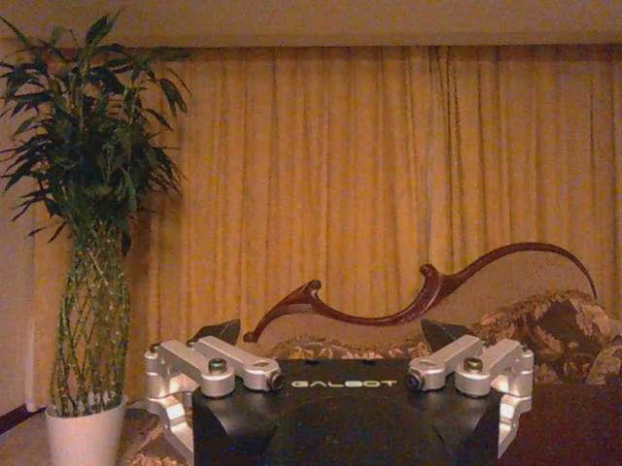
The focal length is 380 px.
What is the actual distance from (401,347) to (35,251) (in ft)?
7.54

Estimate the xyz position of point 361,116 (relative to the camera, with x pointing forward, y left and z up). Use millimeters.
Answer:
(2422, -308, 767)

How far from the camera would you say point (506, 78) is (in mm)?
2431

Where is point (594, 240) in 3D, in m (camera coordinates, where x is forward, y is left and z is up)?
(2.377, -1.769, -0.016)

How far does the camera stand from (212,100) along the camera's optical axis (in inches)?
96.16

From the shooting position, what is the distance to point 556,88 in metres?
2.42

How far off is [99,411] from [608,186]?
10.245 feet

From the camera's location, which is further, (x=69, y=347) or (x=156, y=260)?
(x=156, y=260)

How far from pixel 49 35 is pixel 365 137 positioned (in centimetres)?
196.0

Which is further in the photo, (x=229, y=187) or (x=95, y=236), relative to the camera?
(x=229, y=187)

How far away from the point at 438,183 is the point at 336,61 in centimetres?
101.4

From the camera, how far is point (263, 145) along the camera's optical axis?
2.43 meters

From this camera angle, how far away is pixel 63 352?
1696 millimetres

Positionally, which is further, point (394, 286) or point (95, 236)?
point (394, 286)

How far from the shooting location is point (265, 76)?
2.44m

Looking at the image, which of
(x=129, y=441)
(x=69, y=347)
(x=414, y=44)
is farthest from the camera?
(x=414, y=44)

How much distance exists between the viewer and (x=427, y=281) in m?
1.88

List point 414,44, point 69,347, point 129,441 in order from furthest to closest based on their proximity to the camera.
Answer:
point 414,44 → point 129,441 → point 69,347

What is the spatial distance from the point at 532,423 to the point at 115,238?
5.912ft

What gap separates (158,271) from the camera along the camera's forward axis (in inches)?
94.53

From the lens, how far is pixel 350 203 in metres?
2.41

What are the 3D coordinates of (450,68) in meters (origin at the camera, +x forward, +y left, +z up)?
(2.436, -0.885, 1.087)

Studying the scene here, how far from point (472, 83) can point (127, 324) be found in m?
2.46
